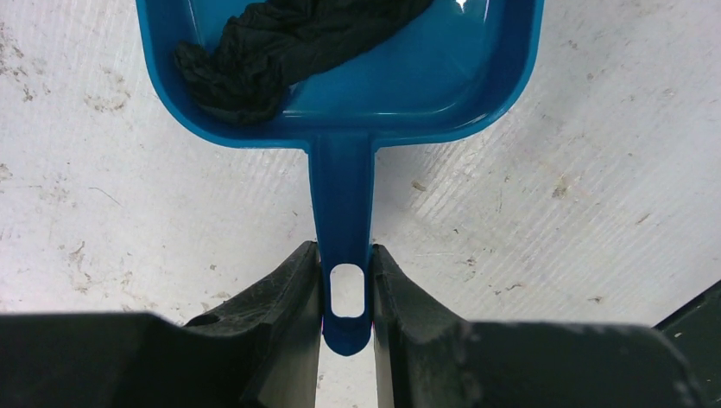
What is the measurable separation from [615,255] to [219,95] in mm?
195

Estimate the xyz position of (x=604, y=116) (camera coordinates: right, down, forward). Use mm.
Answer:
(103, -37, 158)

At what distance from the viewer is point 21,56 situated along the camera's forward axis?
173 millimetres

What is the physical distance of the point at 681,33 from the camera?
0.14m

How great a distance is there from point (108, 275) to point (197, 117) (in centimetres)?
17.0

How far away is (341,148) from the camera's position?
0.382 feet

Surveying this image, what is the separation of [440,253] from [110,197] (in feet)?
0.60

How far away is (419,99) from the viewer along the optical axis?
134 millimetres

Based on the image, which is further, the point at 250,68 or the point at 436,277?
the point at 436,277

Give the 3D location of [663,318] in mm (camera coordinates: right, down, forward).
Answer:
(164, 62, 199)

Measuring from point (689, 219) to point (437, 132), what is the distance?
144mm

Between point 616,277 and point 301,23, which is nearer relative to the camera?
point 301,23

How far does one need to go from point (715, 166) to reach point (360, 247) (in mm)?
162

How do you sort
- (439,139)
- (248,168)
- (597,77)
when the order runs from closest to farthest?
(439,139) < (597,77) < (248,168)

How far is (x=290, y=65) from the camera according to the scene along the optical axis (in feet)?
0.41

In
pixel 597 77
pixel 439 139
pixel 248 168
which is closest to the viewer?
pixel 439 139

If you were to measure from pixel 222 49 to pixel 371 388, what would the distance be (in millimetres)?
221

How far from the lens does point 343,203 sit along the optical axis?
12.0 cm

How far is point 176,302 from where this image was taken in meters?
0.23

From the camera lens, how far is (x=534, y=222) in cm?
18.3

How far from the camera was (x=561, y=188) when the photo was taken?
0.17 meters

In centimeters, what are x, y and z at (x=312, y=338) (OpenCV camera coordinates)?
(-1.4, 3.9, 10.7)
